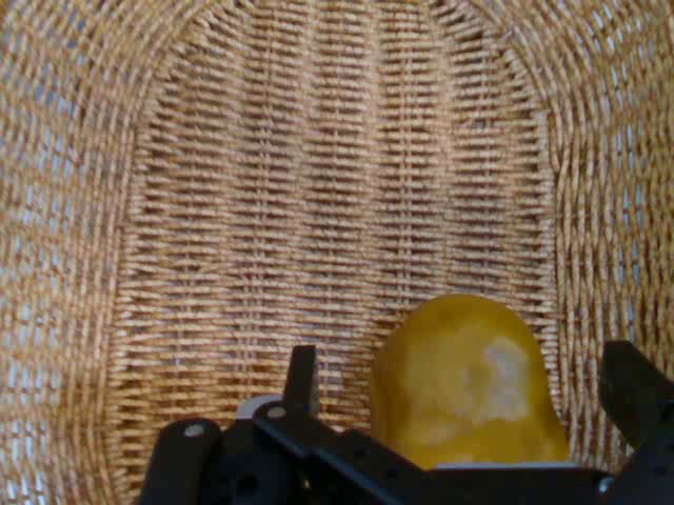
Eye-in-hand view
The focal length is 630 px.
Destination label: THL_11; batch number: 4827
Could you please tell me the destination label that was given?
The destination label is THL_11.
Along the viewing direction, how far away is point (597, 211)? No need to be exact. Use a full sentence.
Judging by eye, point (597, 211) is 25 cm from the camera.
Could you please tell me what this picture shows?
It shows a smooth, shiny yellow object, possibly a pepper or another piece of produce, lying in a woven basket near a gripper.
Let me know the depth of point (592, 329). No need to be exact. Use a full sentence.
In this image, the depth of point (592, 329) is roughly 24 cm.
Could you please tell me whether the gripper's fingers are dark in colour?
Yes, the gripper's fingers are black.
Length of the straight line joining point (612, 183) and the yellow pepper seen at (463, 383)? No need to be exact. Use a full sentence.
The distance of point (612, 183) from the yellow pepper seen at (463, 383) is about 11 cm.
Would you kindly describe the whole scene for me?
The camera looks down into a tan woven basket with curved sides. A rounded, glossy yellow object rests in the lower right part of the view, next to the gripper's fingers. The rest of the basket's floor in view looks empty.
